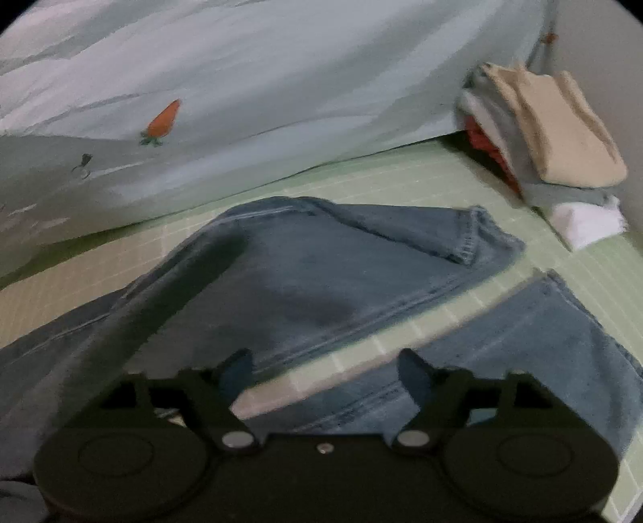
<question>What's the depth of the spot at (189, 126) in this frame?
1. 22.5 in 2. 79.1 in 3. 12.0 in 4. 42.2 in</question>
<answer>3. 12.0 in</answer>
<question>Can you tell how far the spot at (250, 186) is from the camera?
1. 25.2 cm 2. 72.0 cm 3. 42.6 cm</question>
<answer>3. 42.6 cm</answer>
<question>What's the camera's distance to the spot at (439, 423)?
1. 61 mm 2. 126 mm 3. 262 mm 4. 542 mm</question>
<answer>1. 61 mm</answer>
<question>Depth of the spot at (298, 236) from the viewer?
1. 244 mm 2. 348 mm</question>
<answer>2. 348 mm</answer>
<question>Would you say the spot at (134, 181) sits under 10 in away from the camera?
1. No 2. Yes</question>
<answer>1. No</answer>
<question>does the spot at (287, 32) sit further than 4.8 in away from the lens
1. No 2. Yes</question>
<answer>2. Yes</answer>
